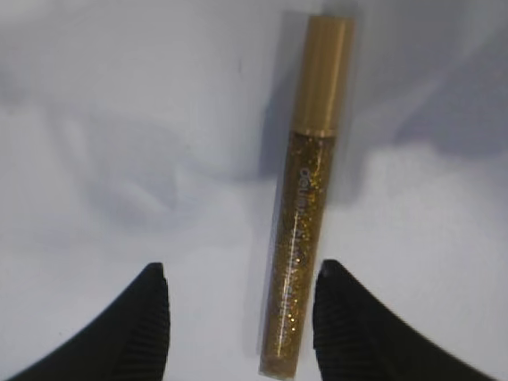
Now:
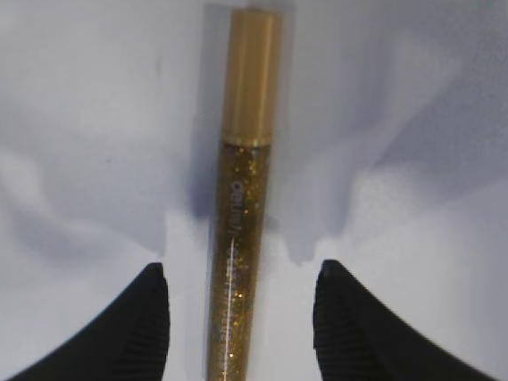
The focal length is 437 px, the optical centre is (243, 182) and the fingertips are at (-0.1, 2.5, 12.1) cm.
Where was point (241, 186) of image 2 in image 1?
[308, 172]
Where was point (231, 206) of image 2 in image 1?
[298, 190]
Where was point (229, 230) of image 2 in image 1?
[294, 212]
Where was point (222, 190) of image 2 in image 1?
[290, 175]
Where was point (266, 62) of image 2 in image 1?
[337, 62]
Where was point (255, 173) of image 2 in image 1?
[321, 161]
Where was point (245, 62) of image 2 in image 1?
[318, 61]
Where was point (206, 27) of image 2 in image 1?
[284, 31]
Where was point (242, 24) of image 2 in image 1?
[318, 29]
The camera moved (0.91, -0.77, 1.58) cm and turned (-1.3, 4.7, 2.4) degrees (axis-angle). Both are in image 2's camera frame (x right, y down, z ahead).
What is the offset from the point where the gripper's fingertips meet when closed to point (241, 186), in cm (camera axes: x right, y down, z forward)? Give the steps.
Same point in image 1: (308, 172)
Lens distortion: small
Without the rotation = (308, 172) rotated by (1.3, -4.7, -2.4) degrees = (271, 160)
Parallax in x = 271 - 241 = 30 px
Pixels from centre = 271 - 243 = 28 px
Depth = (focal length × move right - pixels from centre × move ahead) / parallax = (437 × 0.91 - 28 × 1.58) / 30 = (397.67 - 44.24) / 30 = 353.43 / 30 = 11.8 cm
Right of the camera = (x - centre x) × depth / focal length = (241 - 243) × 11.8 / 437 = -0.1 cm
Down from the camera = (y - centre y) × depth / focal length = (186 - 182) × 11.8 / 437 = 0.1 cm
Offset = (right, down, depth) - fingertips = (-0.1, 0.1, 11.8) - (-0.1, 2.5, 12.1) = (0.0, -2.4, -0.3) cm
Between the fingers? no
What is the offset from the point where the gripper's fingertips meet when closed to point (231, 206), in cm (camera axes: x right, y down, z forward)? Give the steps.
Same point in image 1: (298, 190)
Lens distortion: small
Without the rotation = (298, 190) rotated by (1.3, -4.7, -2.4) degrees = (262, 179)
Parallax in x = 262 - 231 = 31 px
Pixels from centre = 262 - 243 = 19 px
Depth = (focal length × move right - pixels from centre × move ahead) / parallax = (437 × 0.91 - 19 × 1.58) / 31 = (397.67 - 30.02) / 31 = 367.65 / 31 = 11.9 cm
Right of the camera = (x - centre x) × depth / focal length = (231 - 243) × 11.9 / 437 = -0.3 cm
Down from the camera = (y - centre y) × depth / focal length = (206 - 182) × 11.9 / 437 = 0.7 cm
Offset = (right, down, depth) - fingertips = (-0.3, 0.7, 11.9) - (-0.1, 2.5, 12.1) = (-0.2, -1.8, -0.2) cm
Between the fingers? no
